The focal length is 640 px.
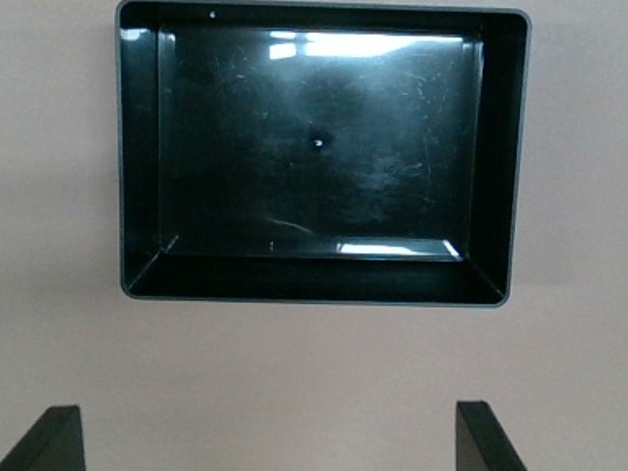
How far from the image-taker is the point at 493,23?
0.519 m

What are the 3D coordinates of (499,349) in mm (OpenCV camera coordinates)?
(187, 113, 648)

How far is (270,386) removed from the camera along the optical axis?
655 millimetres

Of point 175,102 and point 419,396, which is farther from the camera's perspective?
point 419,396

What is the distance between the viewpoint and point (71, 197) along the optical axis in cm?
60.8

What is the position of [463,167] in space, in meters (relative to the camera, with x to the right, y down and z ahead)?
(0.143, -0.065, 0.601)

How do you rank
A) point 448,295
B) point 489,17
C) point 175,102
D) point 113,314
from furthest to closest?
point 113,314, point 175,102, point 448,295, point 489,17

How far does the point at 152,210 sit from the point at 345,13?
250 millimetres

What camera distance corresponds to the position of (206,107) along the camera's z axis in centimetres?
58.6

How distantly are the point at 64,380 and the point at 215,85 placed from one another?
335 mm

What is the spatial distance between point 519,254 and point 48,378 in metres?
0.488

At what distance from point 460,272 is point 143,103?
325mm

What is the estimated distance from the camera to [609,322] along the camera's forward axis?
0.642 meters

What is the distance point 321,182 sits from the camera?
60.4 cm

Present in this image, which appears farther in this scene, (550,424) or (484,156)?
(550,424)

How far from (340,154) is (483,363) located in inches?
10.15

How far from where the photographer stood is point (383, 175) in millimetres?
603

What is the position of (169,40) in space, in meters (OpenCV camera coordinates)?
(-0.134, -0.181, 0.570)

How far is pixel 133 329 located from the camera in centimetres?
63.9

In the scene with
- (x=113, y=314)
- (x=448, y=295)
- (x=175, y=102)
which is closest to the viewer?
(x=448, y=295)

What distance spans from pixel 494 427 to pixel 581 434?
2.000 ft

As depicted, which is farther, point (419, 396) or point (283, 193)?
point (419, 396)

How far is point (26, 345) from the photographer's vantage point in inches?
25.28
